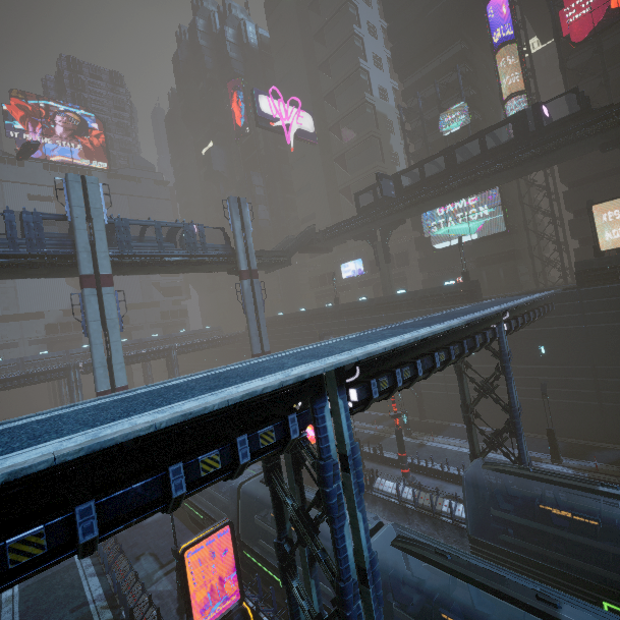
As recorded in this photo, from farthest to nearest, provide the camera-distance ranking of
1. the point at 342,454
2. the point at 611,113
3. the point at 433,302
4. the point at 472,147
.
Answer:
the point at 472,147, the point at 433,302, the point at 611,113, the point at 342,454

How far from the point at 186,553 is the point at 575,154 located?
138 ft

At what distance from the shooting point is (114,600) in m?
17.7

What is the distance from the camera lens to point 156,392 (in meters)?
8.10

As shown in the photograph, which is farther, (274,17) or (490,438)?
(274,17)

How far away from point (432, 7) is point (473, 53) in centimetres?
818

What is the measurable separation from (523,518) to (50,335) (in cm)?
9249

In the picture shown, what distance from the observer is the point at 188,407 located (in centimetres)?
595

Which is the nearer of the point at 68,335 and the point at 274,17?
the point at 274,17

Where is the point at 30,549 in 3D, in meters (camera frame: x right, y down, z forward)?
(-3.82, 3.26, 4.50)

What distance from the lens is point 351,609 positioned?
811cm

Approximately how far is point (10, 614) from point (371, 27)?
276ft

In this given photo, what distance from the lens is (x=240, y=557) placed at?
59.1 feet

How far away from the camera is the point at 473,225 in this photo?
131 ft

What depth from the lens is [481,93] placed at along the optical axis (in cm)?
4131

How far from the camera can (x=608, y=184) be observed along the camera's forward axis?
31012 mm

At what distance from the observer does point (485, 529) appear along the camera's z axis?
16.7m

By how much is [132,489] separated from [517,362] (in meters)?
31.9

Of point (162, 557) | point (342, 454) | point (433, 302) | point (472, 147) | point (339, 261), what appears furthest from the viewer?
point (339, 261)

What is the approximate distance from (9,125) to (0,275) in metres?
79.1

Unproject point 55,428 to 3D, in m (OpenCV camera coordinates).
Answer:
(-4.64, 2.14, 5.97)

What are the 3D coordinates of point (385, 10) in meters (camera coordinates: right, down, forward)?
(10.65, -42.32, 45.13)

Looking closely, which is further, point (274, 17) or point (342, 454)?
point (274, 17)
